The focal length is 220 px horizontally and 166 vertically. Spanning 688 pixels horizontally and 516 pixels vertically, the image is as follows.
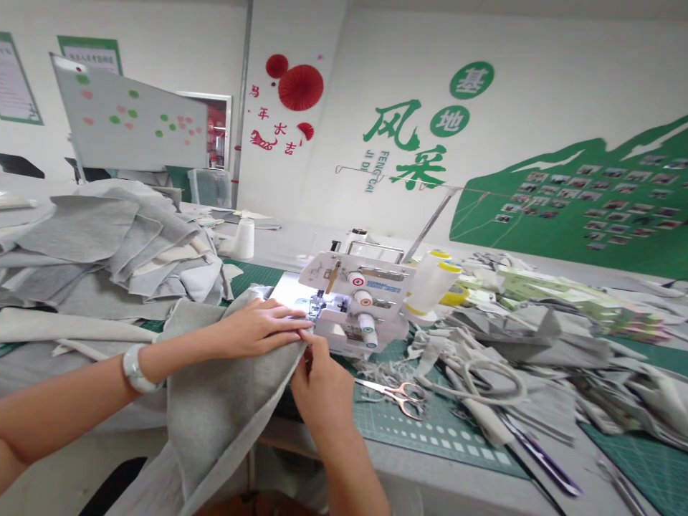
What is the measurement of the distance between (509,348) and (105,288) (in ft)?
2.783

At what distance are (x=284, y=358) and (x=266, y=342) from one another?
4.3 centimetres

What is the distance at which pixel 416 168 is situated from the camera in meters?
3.077

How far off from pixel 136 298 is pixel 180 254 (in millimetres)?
153

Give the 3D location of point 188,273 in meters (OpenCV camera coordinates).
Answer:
(-0.350, 0.049, 0.440)

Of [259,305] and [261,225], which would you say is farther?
[261,225]

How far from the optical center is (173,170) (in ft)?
7.313

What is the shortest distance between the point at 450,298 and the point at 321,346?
23.62 inches

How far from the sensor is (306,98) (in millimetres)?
2154

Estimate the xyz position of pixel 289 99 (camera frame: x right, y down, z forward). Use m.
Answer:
(-0.531, -2.061, 2.110)

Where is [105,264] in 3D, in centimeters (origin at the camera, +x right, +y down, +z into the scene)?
(-47.4, 1.8, 34.5)

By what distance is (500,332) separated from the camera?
0.568 metres

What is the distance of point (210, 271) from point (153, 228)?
0.177 m

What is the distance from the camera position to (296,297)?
0.406 meters

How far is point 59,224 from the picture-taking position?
1.027 ft

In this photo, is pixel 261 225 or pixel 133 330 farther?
pixel 261 225

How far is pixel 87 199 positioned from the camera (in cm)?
33.3

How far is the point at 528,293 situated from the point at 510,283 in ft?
0.209

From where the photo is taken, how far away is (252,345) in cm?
25.0

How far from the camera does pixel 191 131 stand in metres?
2.208
